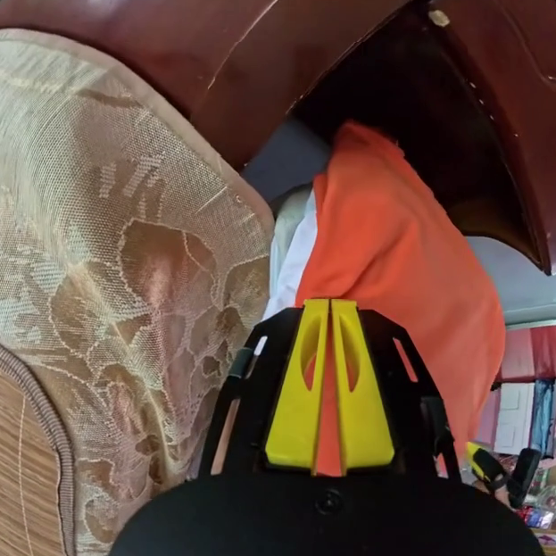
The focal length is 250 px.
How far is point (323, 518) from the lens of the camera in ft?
0.119

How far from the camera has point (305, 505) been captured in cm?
4.0

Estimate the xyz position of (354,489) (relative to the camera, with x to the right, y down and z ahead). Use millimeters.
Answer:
(15, 46, 41)

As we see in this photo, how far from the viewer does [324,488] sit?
0.042 metres

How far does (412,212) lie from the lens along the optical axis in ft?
0.738

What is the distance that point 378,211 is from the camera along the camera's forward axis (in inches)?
8.15

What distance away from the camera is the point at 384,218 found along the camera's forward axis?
0.681 feet

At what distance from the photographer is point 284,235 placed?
0.816ft

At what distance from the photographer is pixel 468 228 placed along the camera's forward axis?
352 millimetres

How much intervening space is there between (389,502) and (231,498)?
36mm

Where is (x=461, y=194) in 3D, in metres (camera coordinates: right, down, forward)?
(0.327, -0.166, 0.369)

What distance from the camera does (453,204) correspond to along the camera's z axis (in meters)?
0.389

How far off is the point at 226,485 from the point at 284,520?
16mm

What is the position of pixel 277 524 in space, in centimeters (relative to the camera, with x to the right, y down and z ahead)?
(-0.3, 5.0, 3.7)
